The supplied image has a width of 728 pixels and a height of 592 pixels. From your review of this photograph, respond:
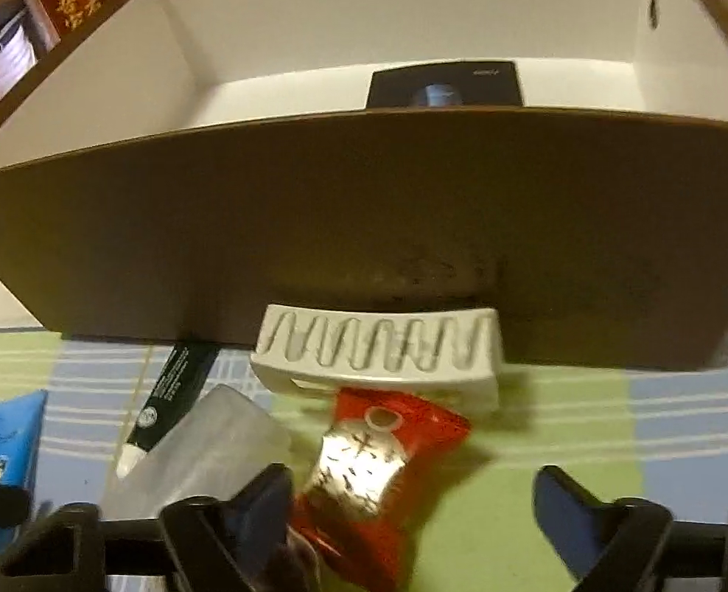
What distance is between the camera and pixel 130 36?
0.33 m

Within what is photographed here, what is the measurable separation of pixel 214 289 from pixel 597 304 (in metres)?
0.14

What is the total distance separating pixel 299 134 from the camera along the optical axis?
14.1 cm

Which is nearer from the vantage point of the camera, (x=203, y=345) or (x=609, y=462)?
(x=609, y=462)

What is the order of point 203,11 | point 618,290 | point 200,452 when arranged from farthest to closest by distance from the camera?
1. point 203,11
2. point 200,452
3. point 618,290

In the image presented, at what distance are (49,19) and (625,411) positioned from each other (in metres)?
0.53

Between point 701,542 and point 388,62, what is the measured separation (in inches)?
14.68

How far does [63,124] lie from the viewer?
28.2 cm

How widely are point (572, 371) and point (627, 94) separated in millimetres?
206

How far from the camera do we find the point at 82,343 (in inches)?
10.99

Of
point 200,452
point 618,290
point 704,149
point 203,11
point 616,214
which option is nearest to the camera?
point 704,149

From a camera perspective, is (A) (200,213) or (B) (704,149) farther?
(A) (200,213)

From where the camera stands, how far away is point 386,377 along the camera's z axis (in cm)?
17.7

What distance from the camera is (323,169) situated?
15.0 cm

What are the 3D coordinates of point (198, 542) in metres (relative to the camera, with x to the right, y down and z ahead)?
(-0.027, 0.038, 0.078)

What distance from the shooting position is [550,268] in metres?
0.16

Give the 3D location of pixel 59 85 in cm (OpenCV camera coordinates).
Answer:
(-18.3, -12.8, 27.6)

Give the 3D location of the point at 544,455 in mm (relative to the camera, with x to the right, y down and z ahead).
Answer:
(66, 58, 188)

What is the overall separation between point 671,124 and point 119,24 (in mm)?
349

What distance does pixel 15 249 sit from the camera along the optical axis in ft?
0.71

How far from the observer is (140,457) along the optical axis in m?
0.21

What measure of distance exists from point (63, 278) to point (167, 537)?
19.0 centimetres
